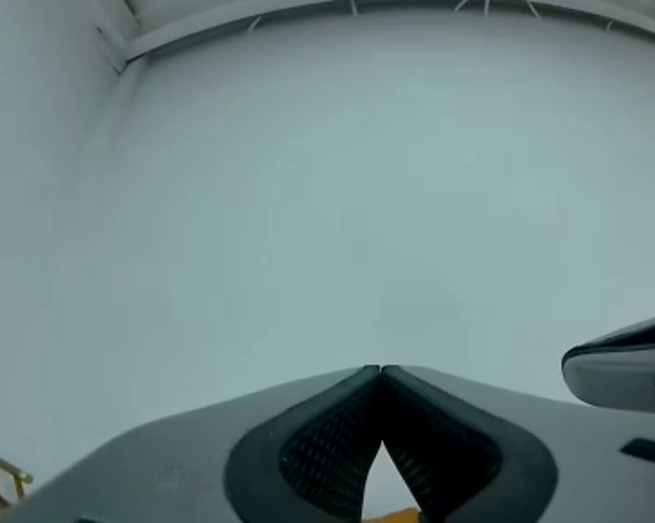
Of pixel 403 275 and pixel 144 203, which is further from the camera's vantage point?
pixel 144 203

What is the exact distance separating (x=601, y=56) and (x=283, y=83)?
177.5 cm

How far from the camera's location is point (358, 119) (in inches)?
35.15

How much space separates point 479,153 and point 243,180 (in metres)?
0.808

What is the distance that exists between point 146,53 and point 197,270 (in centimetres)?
148.0

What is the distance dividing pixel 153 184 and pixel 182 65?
78.8cm

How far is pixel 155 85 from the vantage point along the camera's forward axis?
1185 mm

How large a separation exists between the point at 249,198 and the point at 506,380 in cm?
92.5

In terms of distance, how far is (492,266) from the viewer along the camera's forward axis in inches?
26.62

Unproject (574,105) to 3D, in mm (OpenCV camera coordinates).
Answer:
(1046, -667, 759)

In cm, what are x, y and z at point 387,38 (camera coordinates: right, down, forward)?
(25.1, -104.9, 101.2)

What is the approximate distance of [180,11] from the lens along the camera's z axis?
1094mm

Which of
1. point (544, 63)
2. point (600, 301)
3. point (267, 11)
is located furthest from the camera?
point (267, 11)

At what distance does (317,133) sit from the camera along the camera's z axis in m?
0.902

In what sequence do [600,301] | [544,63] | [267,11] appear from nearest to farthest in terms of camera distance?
[600,301]
[544,63]
[267,11]

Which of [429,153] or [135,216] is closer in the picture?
[429,153]

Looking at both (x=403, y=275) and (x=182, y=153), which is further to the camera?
(x=182, y=153)

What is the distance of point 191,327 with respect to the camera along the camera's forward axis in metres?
0.783

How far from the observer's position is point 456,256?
705 millimetres

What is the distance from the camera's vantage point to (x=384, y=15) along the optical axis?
107.5 centimetres

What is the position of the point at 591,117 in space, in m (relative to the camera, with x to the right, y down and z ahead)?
(1.103, -0.602, 0.729)

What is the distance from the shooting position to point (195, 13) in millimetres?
1051

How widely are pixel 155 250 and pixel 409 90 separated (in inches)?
43.15
